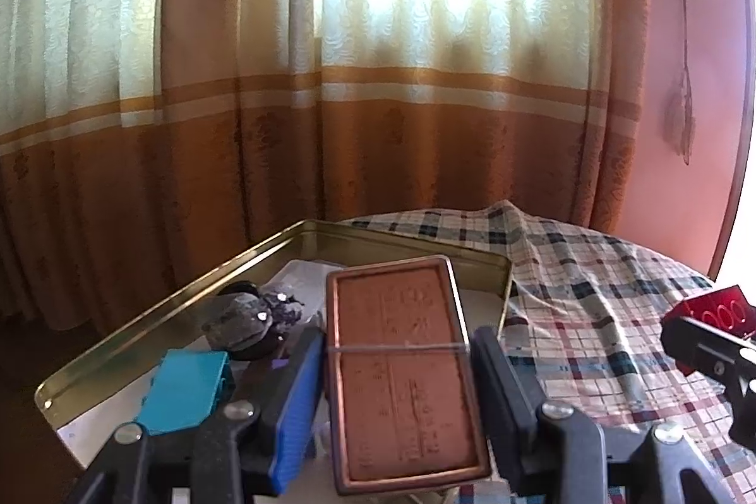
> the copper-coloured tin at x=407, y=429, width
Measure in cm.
4.0 centimeters
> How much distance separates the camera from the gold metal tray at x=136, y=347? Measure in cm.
19.1 centimeters
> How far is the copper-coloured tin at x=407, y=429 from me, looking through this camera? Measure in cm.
9.2 centimeters
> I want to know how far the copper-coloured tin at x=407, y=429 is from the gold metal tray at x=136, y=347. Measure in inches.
7.5 inches
